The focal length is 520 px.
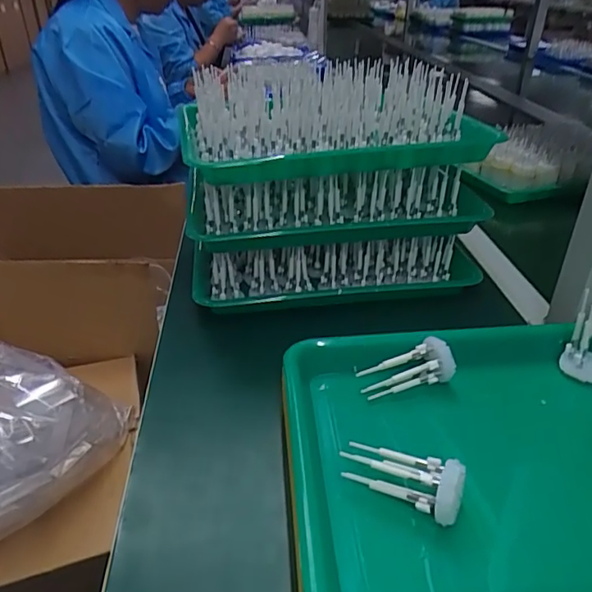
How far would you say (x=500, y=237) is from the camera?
0.891m

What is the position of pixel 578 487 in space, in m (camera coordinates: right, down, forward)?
(0.242, 0.164, 0.442)

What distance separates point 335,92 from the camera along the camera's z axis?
0.565 m

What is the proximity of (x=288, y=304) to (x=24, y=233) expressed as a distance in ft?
3.073

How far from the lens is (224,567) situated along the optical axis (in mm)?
345

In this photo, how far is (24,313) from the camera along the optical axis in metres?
0.802

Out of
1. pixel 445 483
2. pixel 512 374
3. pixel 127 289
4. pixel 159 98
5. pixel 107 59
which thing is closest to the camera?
pixel 445 483

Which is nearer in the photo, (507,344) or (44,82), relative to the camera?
(507,344)

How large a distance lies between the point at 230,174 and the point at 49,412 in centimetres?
32.3

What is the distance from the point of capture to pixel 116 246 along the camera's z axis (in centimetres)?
121.0

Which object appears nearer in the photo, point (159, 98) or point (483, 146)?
point (483, 146)

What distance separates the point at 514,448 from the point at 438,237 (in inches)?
9.82

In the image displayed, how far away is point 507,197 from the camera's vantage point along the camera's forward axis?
0.863m

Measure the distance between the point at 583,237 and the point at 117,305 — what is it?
0.630 metres

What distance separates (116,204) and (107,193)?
0.093 feet

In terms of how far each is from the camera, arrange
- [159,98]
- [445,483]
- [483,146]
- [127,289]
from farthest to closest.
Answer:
[159,98]
[127,289]
[483,146]
[445,483]

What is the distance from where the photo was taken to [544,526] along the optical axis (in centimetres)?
44.7

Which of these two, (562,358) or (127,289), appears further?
(127,289)

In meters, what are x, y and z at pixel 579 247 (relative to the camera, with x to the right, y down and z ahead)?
(0.265, -0.046, 0.483)

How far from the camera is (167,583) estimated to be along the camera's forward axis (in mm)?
343

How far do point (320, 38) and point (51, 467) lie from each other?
2533 mm

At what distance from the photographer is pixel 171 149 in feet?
3.755

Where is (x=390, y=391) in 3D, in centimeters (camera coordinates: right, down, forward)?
(7.7, 7.7, 41.8)
